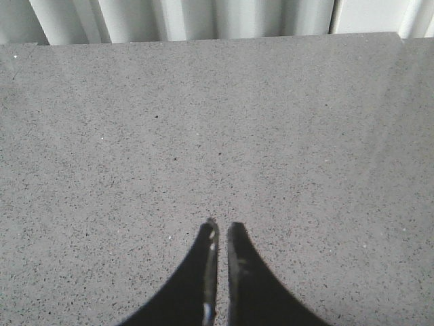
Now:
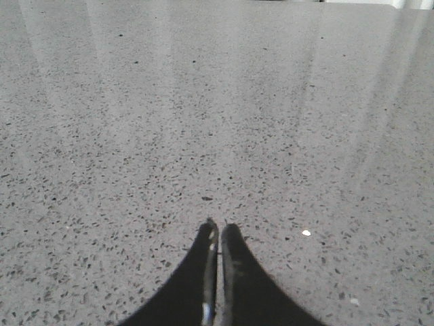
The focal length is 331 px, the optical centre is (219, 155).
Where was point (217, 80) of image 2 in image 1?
[239, 180]
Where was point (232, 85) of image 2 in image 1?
[251, 186]
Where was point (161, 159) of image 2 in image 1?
hidden
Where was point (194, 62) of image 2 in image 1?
[219, 153]
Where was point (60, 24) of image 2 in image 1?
[103, 102]
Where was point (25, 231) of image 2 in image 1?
out of view
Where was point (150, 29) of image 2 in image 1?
[178, 103]
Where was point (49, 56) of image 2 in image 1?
[107, 155]
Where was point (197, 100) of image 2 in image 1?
[226, 209]
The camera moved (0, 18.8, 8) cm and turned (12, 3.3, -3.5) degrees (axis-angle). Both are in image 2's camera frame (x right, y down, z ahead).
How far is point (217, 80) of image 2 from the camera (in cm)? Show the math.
Match in image 1: (239, 180)
Lens distortion: small
With the camera's turn undone = (239, 180) rotated by (-12, -3.3, 3.5) degrees = (216, 252)
Parallax in y = 252 - 80 = 172 px
Pixels from centre = 252 - 155 = 97 px
Depth = (focal length · move down - pixels from centre · move ahead) / parallax = (331 · 18.8 - 97 · 8) / 172 = (6222.8 - 776) / 172 = 5446.8 / 172 = 31.7 cm
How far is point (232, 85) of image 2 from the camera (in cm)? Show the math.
Match in image 1: (251, 186)
Lens distortion: small
With the camera's turn undone = (251, 186) rotated by (-12, -3.3, 3.5) degrees = (229, 260)
Parallax in y = 260 - 85 = 175 px
Pixels from centre = 260 - 155 = 105 px
Depth = (focal length · move down - pixels from centre · move ahead) / parallax = (331 · 18.8 - 105 · 8) / 175 = (6222.8 - 840) / 175 = 5382.8 / 175 = 30.8 cm
